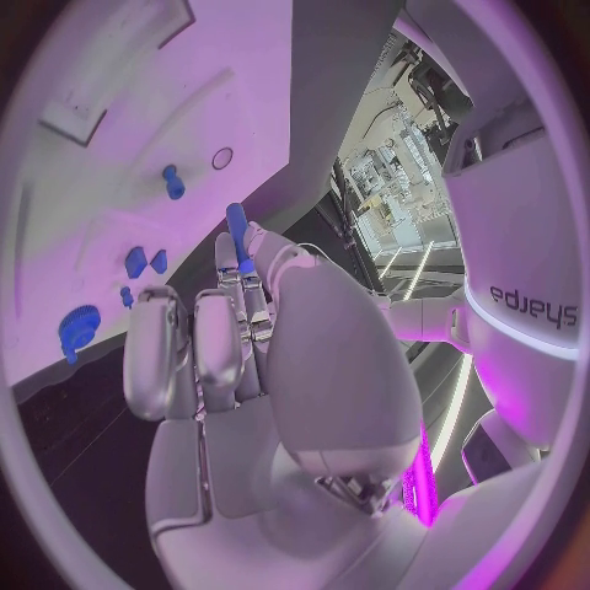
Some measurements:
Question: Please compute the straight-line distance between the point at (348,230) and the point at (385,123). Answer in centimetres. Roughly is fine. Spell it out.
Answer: Two hundred twelve centimetres

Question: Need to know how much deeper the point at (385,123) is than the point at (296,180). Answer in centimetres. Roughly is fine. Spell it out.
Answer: One hundred twenty-five centimetres

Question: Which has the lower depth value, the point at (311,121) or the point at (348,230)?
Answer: The point at (311,121)

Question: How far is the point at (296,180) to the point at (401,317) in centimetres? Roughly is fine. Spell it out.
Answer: Thirty-seven centimetres

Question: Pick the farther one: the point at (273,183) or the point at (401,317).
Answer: The point at (401,317)

